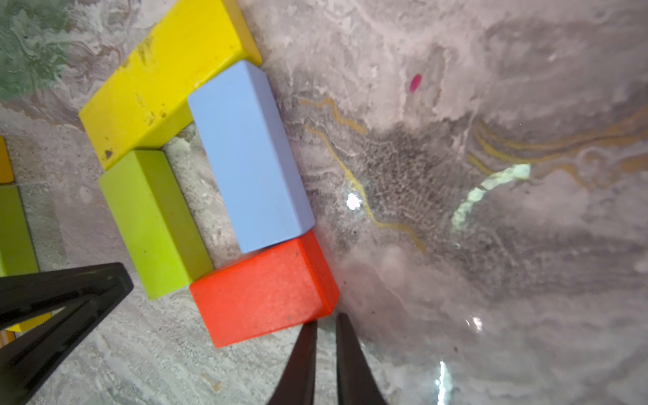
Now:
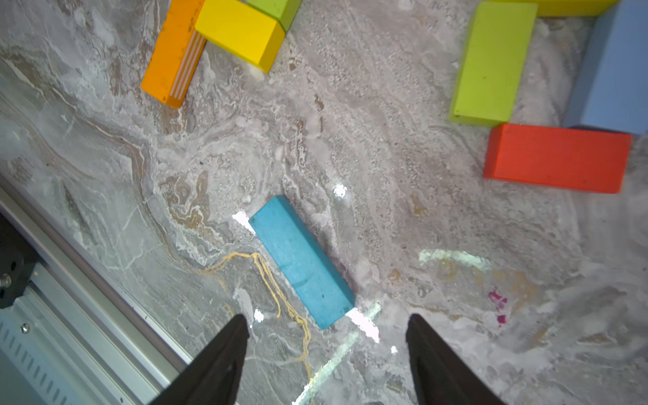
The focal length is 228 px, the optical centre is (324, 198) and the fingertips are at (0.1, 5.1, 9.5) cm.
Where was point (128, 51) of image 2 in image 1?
out of view
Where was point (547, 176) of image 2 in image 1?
[254, 327]
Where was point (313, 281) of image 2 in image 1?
out of view
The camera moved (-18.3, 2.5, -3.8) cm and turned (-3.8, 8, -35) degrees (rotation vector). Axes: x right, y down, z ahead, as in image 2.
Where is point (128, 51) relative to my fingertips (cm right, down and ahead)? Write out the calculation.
Same point in image 1: out of view, so can't triangulate
Depth ≈ 20.1 cm
Right of the camera ≈ -17.3 cm
Down from the camera ≈ -12.2 cm
Offset = (right, down, depth) − fingertips = (-17.3, -12.2, 20.1) − (0.1, 5.1, 9.5) = (-17.4, -17.3, 10.6) cm
Would closing now pinch that exact spot? no
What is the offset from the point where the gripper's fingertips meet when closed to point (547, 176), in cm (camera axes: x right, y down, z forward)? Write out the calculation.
Same point in image 1: (254, 327)
Lens distortion: small
Without the rotation = (254, 327) rotated by (3.8, -8, 35) degrees = (160, 242)
Parallax in x = 160 − 547 = -387 px
Pixels from centre = 160 − 324 = -164 px
Depth = (focal length × move right − pixels from centre × move ahead) / parallax = (228 × (-18.3) − (-164) × (-3.8)) / (-387) = (-4172.4 − 623.2) / (-387) = -4795.6 / (-387) = 12.4 cm
Right of the camera = (x − centre x) × depth / focal length = (547 − 324) × 12.4 / 228 = 12.1 cm
Down from the camera = (y − centre y) × depth / focal length = (176 − 198) × 12.4 / 228 = -1.2 cm
Offset = (right, down, depth) − fingertips = (12.1, -1.2, 12.4) − (0.1, 5.1, 9.5) = (12.0, -6.3, 2.9) cm
Would closing now pinch that exact spot? no
